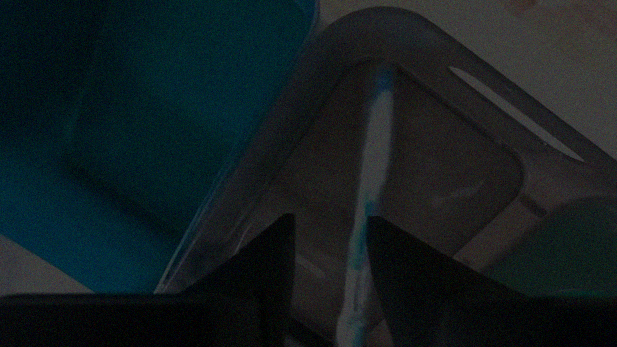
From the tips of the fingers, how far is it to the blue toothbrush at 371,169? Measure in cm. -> about 8.0 cm
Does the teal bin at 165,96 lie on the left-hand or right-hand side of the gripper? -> left
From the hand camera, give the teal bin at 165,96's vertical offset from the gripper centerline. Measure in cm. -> up 3.7 cm
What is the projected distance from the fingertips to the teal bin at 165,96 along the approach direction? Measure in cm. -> about 9.9 cm
